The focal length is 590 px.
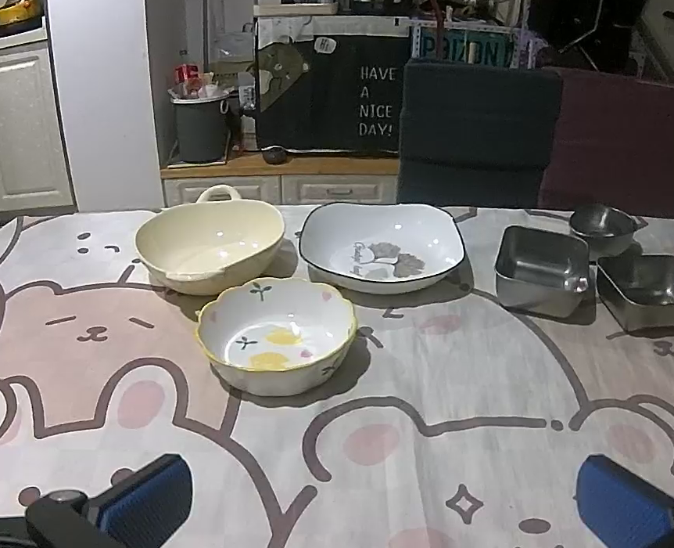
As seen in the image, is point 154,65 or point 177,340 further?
point 154,65

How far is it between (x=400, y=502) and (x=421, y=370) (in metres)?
0.159

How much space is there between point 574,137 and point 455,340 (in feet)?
5.611

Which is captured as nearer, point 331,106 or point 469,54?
point 469,54

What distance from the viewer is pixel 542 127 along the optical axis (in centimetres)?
137.8

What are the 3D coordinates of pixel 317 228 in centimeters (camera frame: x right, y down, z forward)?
(-2.6, -6.1, 77.4)

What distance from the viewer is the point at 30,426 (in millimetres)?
482

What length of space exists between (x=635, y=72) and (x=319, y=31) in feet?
4.275

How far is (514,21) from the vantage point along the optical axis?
2.118m

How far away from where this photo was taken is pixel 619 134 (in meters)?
2.035

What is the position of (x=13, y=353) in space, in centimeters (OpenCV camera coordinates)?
(-36.0, 8.0, 57.3)

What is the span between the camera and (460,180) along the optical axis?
148.8 centimetres

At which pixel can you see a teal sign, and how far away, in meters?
(468, 51), 2.146 meters

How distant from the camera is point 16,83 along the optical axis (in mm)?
2211

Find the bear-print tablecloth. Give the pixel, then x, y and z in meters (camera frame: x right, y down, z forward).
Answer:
(386, 442), at (0.041, 0.140, 0.473)

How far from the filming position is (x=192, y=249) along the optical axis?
753mm

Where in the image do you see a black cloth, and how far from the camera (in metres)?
(343, 90), 2.318 metres

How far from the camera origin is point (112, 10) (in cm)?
204.6

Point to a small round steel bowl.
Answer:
(603, 228)

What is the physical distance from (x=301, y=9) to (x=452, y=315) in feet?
6.247
